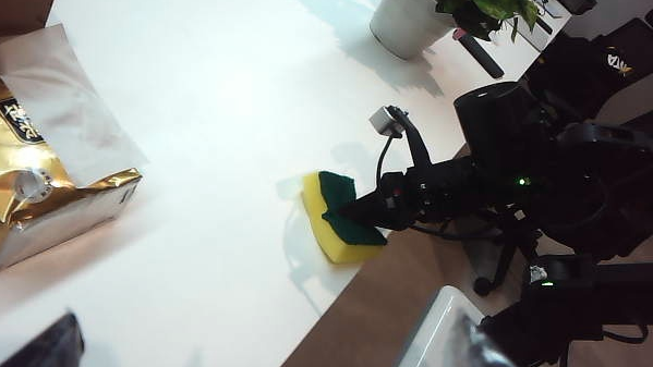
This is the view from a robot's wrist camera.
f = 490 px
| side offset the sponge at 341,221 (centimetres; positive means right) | 3.6 |
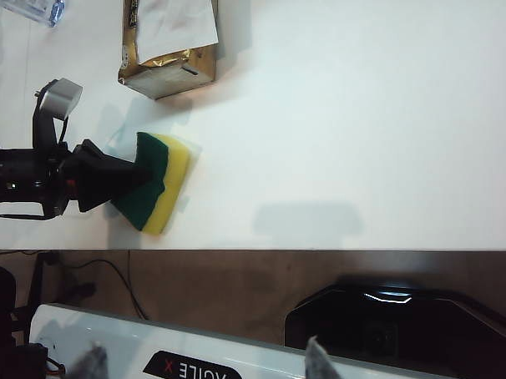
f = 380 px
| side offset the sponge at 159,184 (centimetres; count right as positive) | -8.8 |
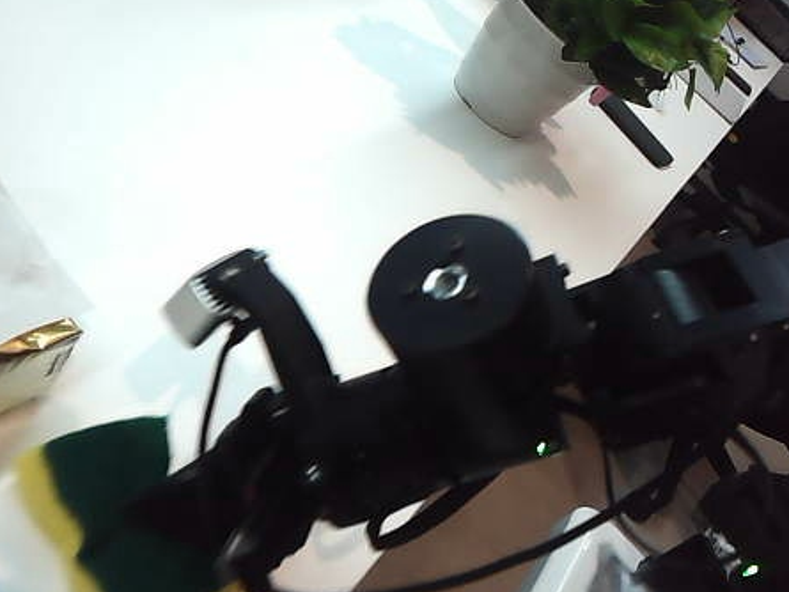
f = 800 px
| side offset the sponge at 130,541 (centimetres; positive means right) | -9.7 |
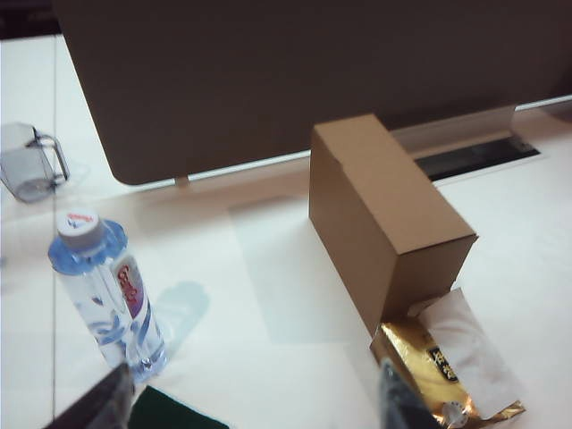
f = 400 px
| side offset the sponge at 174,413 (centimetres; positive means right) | -11.5 |
